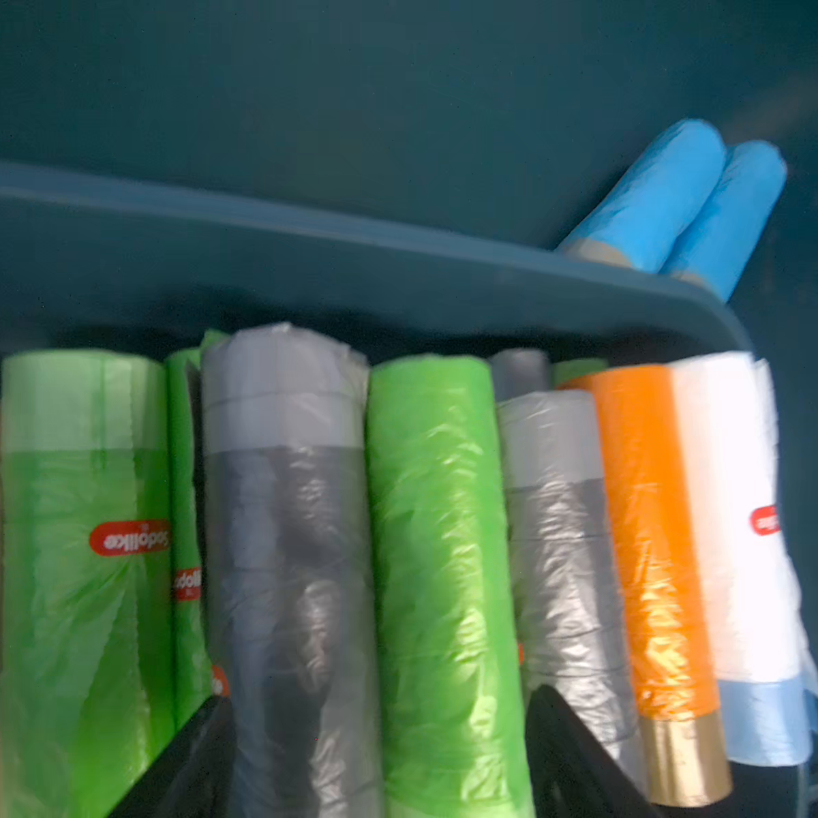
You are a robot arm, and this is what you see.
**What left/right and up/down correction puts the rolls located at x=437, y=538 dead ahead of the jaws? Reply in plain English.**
Approximately 0.017 meters to the right and 0.008 meters up.

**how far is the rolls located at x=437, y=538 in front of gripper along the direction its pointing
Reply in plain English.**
0.038 meters.

